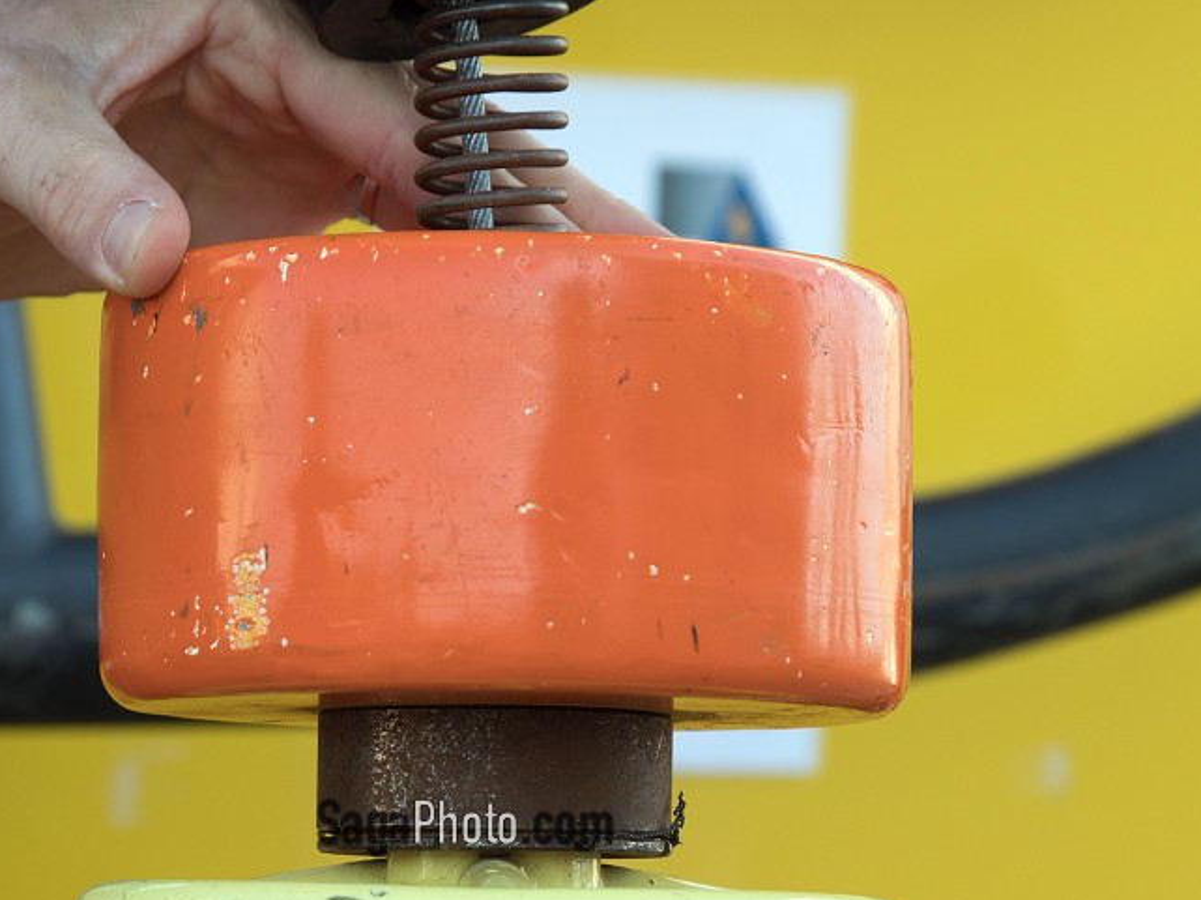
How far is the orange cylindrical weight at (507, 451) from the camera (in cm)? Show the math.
Endpoints: (100, 471), (910, 481)
Physical span ≈ 21.2 cm
Apparent span = √((910 − 100)² + (481 − 471)²) = 810 px
Focal length ≈ 2530 px
Depth = focal length × physical span ÷ apparent span = 2530 × 21.2 ÷ 810 = 66.2 cm
